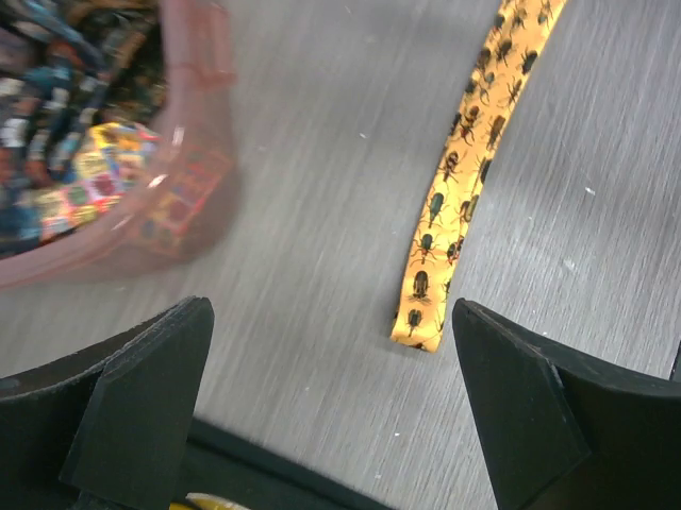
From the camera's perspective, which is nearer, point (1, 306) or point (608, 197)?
point (608, 197)

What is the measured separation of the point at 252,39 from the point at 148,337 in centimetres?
37.3

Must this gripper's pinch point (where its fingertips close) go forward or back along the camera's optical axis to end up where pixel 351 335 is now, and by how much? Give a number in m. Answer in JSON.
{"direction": "forward", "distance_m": 0.190}

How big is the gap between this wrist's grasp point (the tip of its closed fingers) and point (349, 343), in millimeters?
196

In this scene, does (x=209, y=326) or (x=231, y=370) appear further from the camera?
(x=231, y=370)

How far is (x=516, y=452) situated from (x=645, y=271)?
0.303m

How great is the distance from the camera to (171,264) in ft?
1.189

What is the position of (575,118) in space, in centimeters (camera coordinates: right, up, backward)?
(19.9, 11.9, -35.3)

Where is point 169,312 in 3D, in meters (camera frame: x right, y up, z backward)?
(-0.052, -0.017, -0.126)

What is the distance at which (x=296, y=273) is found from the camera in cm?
35.3

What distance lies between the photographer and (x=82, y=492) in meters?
0.075

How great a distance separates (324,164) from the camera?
1.205 ft

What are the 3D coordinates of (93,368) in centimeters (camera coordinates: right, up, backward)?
(-5.0, -2.2, -8.4)

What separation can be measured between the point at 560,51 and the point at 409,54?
13.2 centimetres

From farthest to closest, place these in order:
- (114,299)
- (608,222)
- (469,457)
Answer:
(114,299), (608,222), (469,457)

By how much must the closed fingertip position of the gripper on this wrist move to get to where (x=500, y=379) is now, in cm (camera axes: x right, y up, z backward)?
(4.5, -1.4, 4.1)

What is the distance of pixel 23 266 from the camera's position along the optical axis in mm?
208

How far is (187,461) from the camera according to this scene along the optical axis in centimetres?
32.3

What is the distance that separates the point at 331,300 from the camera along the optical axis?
13.62 inches

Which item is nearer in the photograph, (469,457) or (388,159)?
(469,457)

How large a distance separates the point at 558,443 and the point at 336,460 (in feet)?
0.903

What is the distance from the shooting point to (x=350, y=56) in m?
0.383

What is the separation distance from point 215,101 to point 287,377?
0.259 meters

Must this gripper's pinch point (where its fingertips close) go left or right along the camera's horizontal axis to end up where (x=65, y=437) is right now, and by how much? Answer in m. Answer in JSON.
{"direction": "left", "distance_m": 0.043}

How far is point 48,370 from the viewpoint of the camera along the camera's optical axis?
84 mm

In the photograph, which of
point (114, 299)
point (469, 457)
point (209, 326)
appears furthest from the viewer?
point (114, 299)
